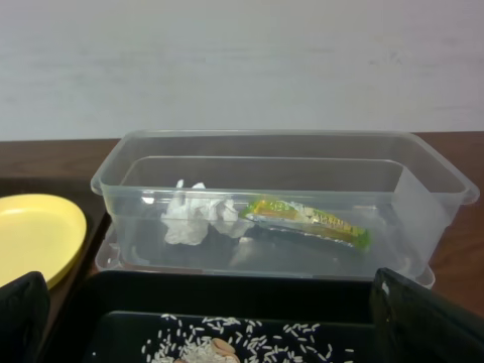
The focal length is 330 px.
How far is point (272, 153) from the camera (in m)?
0.378
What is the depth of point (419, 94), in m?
0.566
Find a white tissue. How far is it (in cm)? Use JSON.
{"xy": [191, 212], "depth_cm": 28.5}
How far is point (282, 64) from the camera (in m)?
0.546
